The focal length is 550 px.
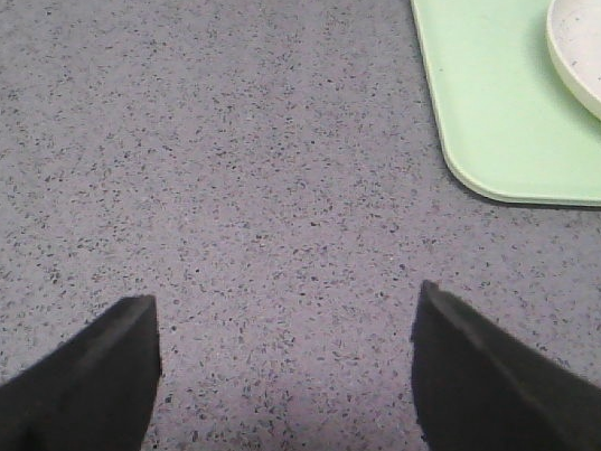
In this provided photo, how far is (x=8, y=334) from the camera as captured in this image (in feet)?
0.830

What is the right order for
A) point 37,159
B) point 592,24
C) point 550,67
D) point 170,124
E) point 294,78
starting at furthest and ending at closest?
point 592,24 > point 550,67 > point 294,78 > point 170,124 > point 37,159

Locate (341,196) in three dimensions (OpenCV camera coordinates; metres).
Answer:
(0.024, -0.017, 0.315)

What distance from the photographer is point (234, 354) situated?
258 millimetres

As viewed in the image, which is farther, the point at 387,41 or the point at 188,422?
the point at 387,41

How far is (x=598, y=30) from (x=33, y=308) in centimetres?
42.8

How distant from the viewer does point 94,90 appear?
34.1 centimetres

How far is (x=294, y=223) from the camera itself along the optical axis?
0.989 ft

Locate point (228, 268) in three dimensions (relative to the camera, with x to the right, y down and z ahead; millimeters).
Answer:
(-37, 22, 282)

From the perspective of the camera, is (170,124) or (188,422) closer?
(188,422)

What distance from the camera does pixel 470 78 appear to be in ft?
1.247

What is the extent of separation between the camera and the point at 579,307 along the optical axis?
293mm

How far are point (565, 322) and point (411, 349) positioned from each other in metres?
0.085

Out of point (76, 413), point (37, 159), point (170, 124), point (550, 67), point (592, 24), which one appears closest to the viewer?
point (76, 413)

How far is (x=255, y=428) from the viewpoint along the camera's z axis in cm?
24.2

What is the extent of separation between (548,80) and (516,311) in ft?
0.615

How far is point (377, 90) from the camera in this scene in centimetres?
36.7

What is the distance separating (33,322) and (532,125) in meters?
0.314

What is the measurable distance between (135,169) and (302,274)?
0.373 ft

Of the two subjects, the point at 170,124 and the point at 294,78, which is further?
the point at 294,78

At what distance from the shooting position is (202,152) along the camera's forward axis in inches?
12.67

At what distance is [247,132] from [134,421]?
252 millimetres

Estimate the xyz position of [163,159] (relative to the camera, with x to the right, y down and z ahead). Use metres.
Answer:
(-0.079, -0.038, 0.316)
